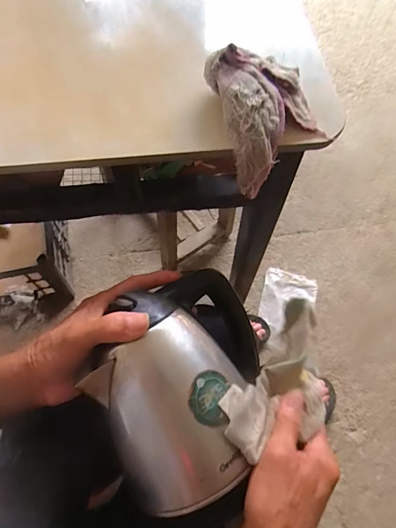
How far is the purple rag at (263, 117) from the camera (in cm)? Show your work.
Opposite edges: (212, 53), (256, 196)
Actual span ≈ 15.0 cm
Span in the image = √((256 − 212)² + (196 − 53)²) = 150 px
Focal length ≈ 360 px
Distance = focal length × actual span ÷ span in the image = 360 × 15.0 ÷ 150 = 36.0 cm
